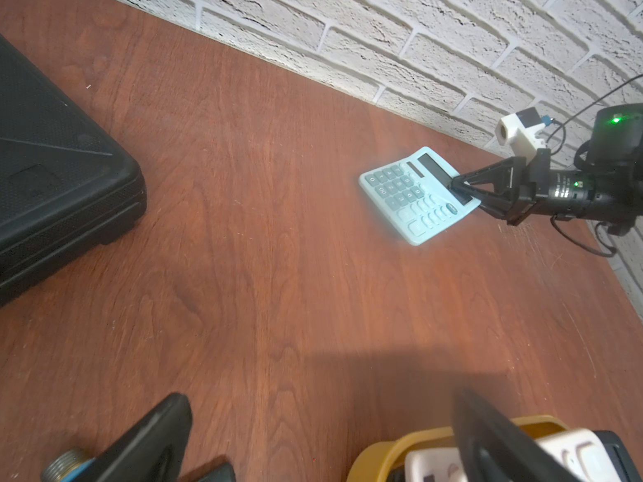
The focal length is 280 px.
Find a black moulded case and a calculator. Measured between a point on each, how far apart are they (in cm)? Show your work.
Black moulded case: pixel (39, 187), depth ≈ 17.4 cm
Calculator: pixel (408, 187), depth ≈ 40.2 cm
Difference in the image plane ≈ 30.4 cm
Depth difference = 40.2 - 17.4 = 22.8 cm
Straight-line distance = sqrt(difference in the image plane^2 + depth difference^2) = sqrt(30.4^2 + 22.8^2) = 38.0 cm
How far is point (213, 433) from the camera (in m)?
0.205
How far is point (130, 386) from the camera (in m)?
0.198
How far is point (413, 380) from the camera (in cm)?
29.1
